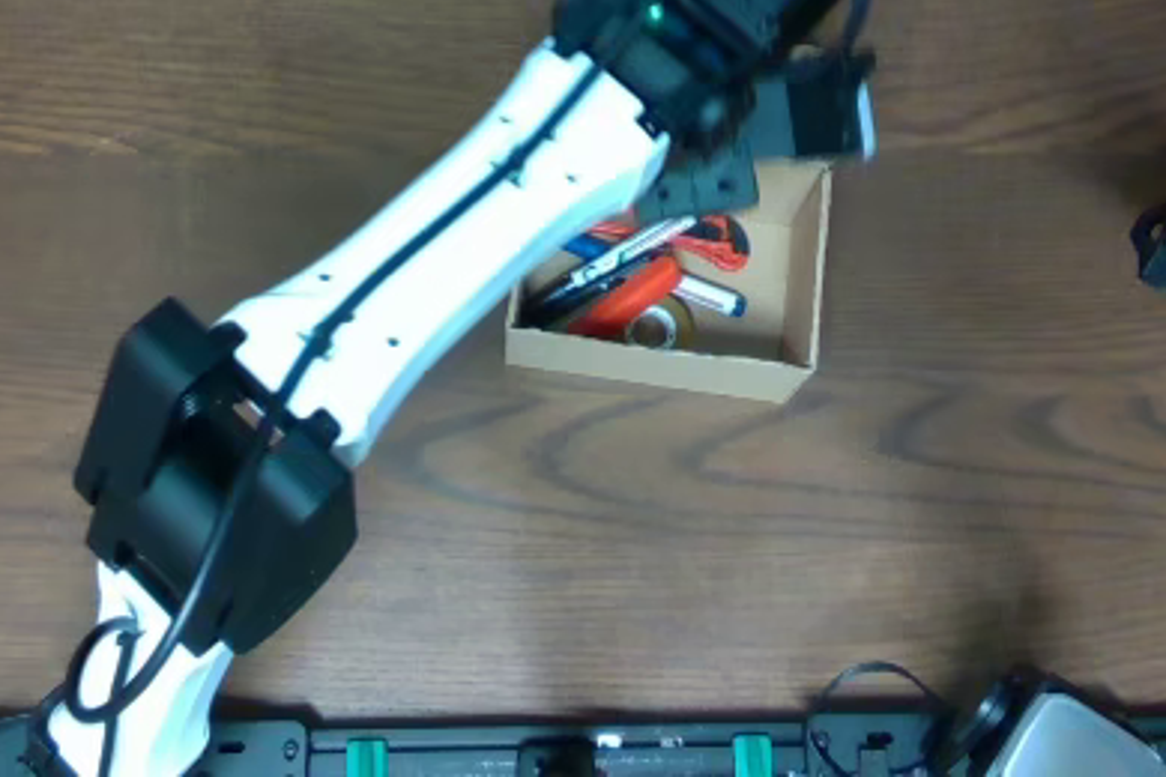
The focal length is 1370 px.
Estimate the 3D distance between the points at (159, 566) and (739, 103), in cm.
28.0
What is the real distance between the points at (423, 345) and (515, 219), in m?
0.06
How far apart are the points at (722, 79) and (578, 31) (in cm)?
5.8
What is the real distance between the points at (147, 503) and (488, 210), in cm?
16.3
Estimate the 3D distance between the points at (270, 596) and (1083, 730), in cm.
39.8
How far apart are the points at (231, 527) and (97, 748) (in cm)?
23.5
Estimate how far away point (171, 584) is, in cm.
49.9
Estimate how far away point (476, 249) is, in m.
0.49
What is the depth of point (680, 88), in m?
0.52
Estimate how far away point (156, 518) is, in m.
0.49
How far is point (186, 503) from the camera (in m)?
0.49
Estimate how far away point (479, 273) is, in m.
0.48
